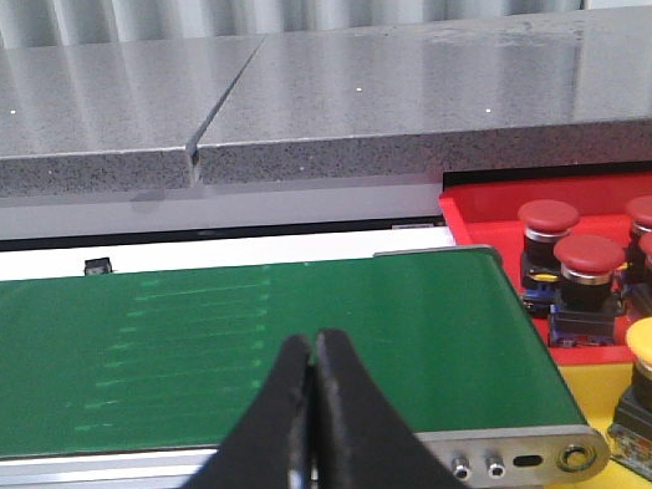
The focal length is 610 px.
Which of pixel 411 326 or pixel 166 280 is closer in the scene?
pixel 411 326

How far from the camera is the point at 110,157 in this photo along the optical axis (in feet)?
1.727

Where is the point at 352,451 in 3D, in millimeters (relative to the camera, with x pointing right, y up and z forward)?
(3, -25, 76)

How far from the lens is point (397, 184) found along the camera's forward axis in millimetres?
555

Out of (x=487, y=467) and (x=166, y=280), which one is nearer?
(x=487, y=467)

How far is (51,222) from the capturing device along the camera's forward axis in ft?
1.886

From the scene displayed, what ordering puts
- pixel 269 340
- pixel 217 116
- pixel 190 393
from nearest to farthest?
pixel 190 393
pixel 269 340
pixel 217 116

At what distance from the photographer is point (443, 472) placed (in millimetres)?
73

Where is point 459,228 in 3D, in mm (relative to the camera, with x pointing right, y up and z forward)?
(108, 13, 500)

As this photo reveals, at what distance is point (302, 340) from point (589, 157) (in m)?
0.487

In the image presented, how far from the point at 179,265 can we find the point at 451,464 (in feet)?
1.113

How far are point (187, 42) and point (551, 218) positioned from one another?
0.802 meters

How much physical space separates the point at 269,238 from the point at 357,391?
48.3 centimetres

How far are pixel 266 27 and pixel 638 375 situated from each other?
36.92 inches

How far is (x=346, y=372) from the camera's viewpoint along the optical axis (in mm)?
97

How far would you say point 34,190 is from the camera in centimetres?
54.7

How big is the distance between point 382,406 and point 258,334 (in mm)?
245

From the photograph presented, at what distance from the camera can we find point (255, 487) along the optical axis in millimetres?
68

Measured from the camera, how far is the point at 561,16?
3.329 ft

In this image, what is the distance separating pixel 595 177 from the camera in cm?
55.2

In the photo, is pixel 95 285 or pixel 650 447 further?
pixel 95 285

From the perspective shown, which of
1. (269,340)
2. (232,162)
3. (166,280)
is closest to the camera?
(269,340)

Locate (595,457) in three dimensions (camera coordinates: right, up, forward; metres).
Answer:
(0.109, -0.086, 0.258)
